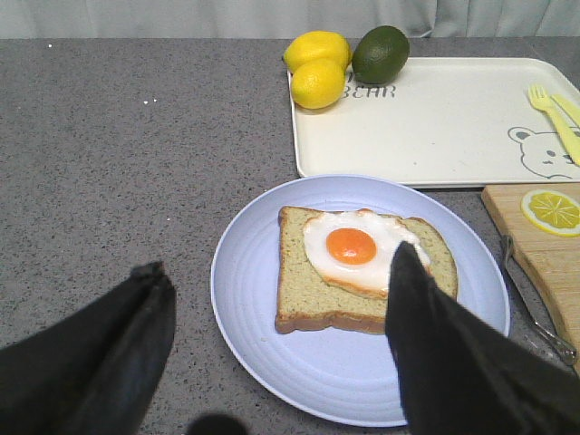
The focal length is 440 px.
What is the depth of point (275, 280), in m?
0.36
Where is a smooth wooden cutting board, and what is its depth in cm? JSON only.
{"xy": [548, 257], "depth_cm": 37.8}
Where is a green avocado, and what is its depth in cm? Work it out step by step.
Pixel: (381, 53)
Endpoints: (362, 83), (398, 29)
Span in pixels = sqrt((398 - 362)^2 + (83 - 29)^2) = 65 px
Physical span: about 8.1 cm
Distance = focal length * physical span / span in pixels = 440 * 8.1 / 65 = 54.8 cm
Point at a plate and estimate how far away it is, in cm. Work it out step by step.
Pixel: (456, 122)
Endpoints: (293, 122), (549, 122)
Span in pixels = 549 - 293 = 256 px
Physical span: about 31.4 cm
Distance = focal length * physical span / span in pixels = 440 * 31.4 / 256 = 54.0 cm
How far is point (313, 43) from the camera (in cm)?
56.4
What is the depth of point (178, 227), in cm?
41.4
